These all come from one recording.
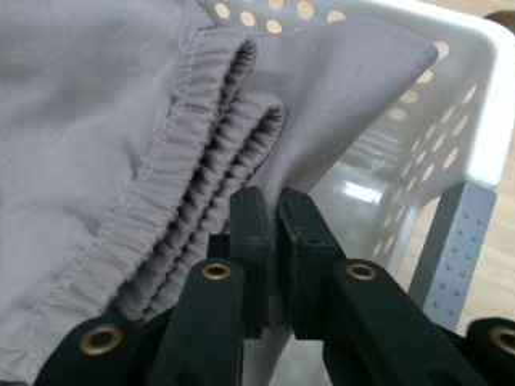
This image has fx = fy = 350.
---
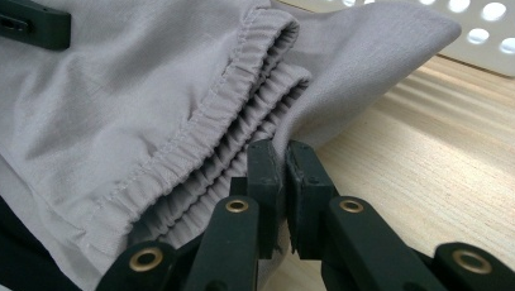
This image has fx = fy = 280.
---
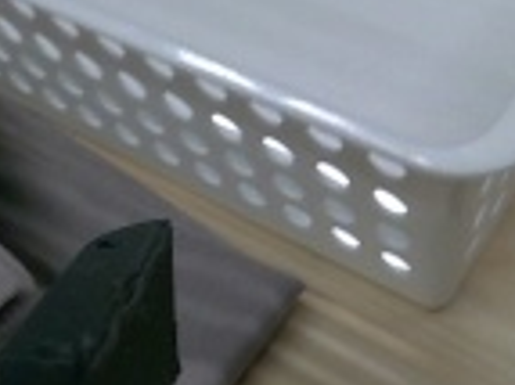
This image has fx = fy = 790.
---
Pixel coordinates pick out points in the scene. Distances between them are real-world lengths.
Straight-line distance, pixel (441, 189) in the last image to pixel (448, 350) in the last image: 7 cm.
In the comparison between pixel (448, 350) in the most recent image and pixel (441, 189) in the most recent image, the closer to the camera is pixel (441, 189) in the most recent image.
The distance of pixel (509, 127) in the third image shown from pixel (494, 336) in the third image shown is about 8 cm.
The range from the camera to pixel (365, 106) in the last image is 26 cm.
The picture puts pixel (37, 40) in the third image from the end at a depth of 16 cm.
